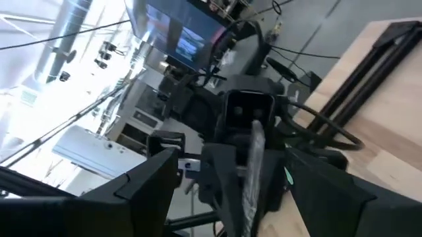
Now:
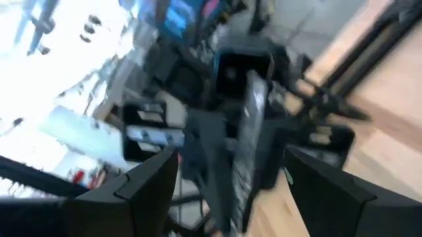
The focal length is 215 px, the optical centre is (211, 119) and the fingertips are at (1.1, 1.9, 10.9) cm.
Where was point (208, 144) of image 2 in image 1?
[221, 171]
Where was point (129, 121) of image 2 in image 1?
[153, 152]
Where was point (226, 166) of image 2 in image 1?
[237, 190]
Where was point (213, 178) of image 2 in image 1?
[226, 199]
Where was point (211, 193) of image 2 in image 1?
[224, 211]
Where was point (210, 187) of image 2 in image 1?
[223, 207]
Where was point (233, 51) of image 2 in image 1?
[240, 91]
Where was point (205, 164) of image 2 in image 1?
[219, 188]
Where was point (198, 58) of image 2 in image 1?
[210, 92]
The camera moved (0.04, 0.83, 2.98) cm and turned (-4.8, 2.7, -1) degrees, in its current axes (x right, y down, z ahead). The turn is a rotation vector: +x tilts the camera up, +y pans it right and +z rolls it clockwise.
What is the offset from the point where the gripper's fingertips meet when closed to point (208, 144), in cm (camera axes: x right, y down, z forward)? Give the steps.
Match in image 1: (221, 171)
Lens distortion: small
Corrected for the turn = (221, 171) rotated by (4.8, -2.7, 1) degrees = (210, 152)
Disparity in y = 152 - 144 = 8 px, too small to triangulate
Depth by eye ≈ 13.6 cm
Right of the camera = (x - centre x) · depth / focal length = (208 - 211) · 13.6 / 215 = -0.2 cm
Down from the camera = (y - centre y) · depth / focal length = (144 - 119) · 13.6 / 215 = 1.6 cm
Offset = (right, down, depth) - fingertips = (-0.2, 1.6, 13.6) - (1.1, 1.9, 10.9) = (-1.3, -0.3, 2.7) cm
Would the fingertips close on that exact spot? no
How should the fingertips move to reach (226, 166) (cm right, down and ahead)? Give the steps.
Match in image 1: (237, 190)
Lens distortion: small
Corrected for the turn = (237, 190) rotated by (4.8, -2.7, 1) degrees = (225, 171)
Disparity in y = 171 - 166 = 5 px, too small to triangulate
Depth by eye ≈ 12.3 cm
Right of the camera = (x - centre x) · depth / focal length = (226 - 211) · 12.3 / 215 = 0.9 cm
Down from the camera = (y - centre y) · depth / focal length = (166 - 119) · 12.3 / 215 = 2.7 cm
Offset = (right, down, depth) - fingertips = (0.9, 2.7, 12.3) - (1.1, 1.9, 10.9) = (-0.2, 0.8, 1.4) cm
Would the fingertips close on that exact spot? maybe
